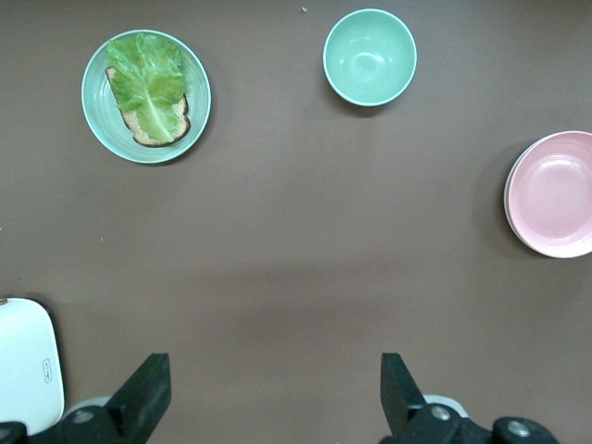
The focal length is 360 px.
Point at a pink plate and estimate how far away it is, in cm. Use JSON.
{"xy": [555, 191], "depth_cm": 56.9}
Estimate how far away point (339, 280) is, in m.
0.596
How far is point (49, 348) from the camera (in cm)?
58.9
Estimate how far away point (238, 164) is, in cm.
57.9
